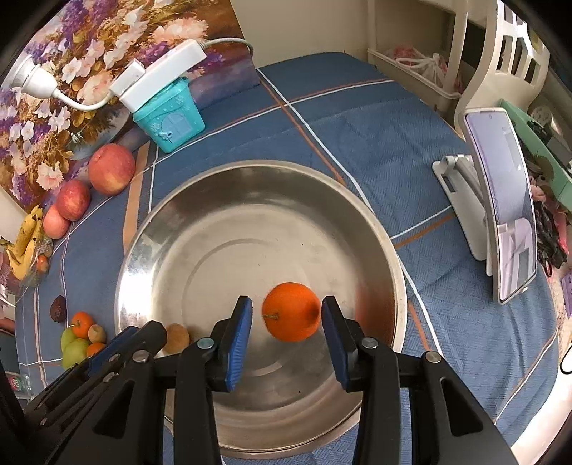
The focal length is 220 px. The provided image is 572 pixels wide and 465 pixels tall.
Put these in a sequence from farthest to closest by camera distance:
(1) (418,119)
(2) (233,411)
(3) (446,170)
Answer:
(1) (418,119), (3) (446,170), (2) (233,411)

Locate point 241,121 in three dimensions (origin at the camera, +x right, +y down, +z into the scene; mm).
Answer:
(-55, -158, 242)

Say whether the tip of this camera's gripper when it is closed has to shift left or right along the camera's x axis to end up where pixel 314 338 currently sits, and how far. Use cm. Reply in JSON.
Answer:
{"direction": "right", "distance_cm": 2.0}

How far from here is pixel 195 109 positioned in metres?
0.225

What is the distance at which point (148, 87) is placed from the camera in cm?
16.4

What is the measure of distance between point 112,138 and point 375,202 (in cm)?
39.4

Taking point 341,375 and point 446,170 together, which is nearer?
point 341,375

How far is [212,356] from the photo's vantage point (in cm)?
7.1

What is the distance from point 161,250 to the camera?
182 millimetres

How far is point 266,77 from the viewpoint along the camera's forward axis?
0.284 meters

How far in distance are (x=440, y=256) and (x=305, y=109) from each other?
22.0cm

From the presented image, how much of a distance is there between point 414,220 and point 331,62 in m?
0.326

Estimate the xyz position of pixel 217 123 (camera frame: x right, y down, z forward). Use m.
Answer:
(-0.090, -0.163, 0.251)

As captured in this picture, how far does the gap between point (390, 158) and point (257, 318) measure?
189 mm

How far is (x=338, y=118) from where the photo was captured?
0.707ft

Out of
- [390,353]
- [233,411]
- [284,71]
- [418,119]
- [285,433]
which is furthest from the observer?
[284,71]

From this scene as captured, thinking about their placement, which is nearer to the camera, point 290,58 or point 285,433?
point 285,433

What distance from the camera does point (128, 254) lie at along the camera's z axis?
0.536 ft

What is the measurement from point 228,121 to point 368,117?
0.176 metres

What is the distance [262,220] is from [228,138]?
127mm

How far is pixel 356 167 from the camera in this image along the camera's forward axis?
18.7 cm

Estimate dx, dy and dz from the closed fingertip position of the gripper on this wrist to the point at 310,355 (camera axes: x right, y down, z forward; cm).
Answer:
(1.7, 4.1, 1.2)

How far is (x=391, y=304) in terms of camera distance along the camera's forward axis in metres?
0.118

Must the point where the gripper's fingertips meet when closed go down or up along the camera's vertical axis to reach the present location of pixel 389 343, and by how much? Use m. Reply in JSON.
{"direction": "down", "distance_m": 0.021}

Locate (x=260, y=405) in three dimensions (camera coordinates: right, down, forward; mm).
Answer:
(-18, 119, 131)

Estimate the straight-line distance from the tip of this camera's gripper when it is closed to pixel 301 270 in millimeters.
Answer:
41

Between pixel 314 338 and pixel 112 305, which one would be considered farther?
pixel 112 305
